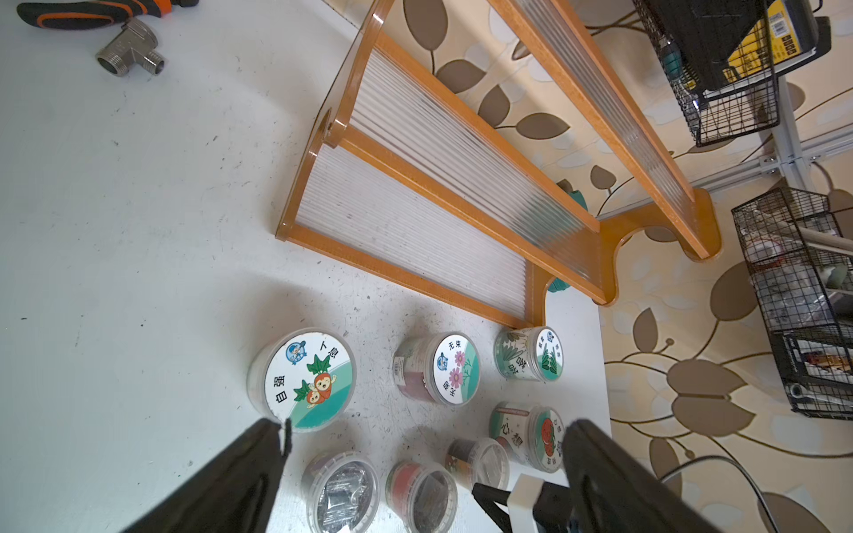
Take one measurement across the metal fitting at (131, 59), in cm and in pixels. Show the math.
Real size ≈ 5.5 cm
Opposite edges: (117, 75), (154, 35)
Apparent size = √((154 - 117)² + (75 - 35)²) = 54 px
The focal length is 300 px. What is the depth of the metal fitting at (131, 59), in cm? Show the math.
Depth = focal length · real size / apparent size = 300 · 5.5 / 54 = 30.6 cm
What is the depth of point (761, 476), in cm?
57.6
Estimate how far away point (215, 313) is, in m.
0.302
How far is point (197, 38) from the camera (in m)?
0.350
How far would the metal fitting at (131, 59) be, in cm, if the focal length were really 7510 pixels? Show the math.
Depth = focal length · real size / apparent size = 7510 · 5.5 / 54 = 764.9 cm
